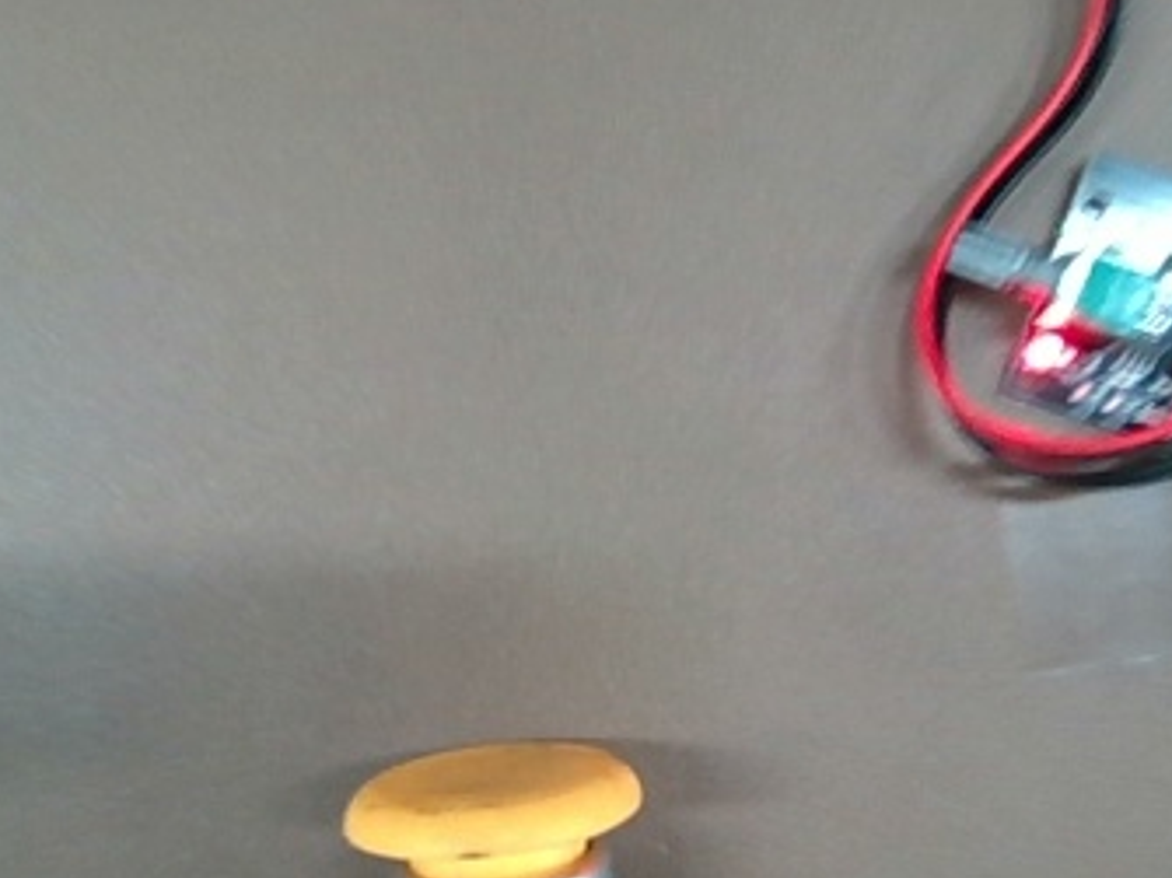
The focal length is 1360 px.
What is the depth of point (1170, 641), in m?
0.19
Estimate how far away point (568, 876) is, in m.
0.17
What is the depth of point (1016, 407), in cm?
18.9
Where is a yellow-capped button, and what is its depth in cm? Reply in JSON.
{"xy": [491, 813], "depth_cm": 17.0}
